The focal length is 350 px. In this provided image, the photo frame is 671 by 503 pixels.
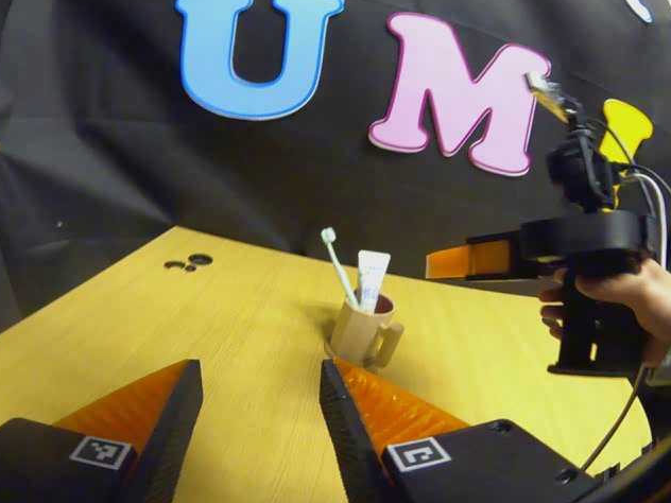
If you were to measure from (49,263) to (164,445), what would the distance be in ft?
2.668

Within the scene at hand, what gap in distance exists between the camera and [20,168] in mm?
479

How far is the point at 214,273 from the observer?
649mm

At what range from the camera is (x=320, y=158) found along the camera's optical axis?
66.6cm

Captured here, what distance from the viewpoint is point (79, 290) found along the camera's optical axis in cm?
44.9

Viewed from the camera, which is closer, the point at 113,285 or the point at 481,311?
the point at 113,285

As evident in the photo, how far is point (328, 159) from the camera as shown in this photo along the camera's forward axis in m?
0.667

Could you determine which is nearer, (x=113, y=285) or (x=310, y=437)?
(x=310, y=437)

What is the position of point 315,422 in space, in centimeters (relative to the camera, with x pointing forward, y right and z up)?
(37.3, -1.2, -24.1)

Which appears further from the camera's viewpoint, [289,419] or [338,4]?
[338,4]

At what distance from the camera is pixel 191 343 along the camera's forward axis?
0.445m

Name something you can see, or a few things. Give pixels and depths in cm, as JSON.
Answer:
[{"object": "cup", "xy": [362, 330], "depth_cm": 48.3}]

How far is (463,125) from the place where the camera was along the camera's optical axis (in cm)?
60.5

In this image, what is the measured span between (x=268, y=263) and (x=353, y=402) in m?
0.646

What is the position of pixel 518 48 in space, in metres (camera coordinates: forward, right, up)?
(0.508, 0.412, 0.442)

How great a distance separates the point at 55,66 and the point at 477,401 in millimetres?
1126

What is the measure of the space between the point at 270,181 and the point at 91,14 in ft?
2.144

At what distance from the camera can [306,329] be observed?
0.560 m
